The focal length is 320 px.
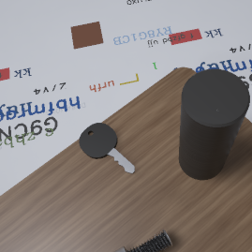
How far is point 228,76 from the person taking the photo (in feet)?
0.501

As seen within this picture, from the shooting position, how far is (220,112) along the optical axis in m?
0.144

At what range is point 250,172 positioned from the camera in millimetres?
212

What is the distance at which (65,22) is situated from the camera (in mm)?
299

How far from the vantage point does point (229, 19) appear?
27.7 cm

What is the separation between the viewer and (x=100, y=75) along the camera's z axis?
267 millimetres

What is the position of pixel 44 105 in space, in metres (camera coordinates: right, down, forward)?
(-0.064, -0.016, 0.261)

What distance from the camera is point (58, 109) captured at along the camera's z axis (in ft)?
0.845

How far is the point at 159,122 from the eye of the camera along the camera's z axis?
24.0 centimetres

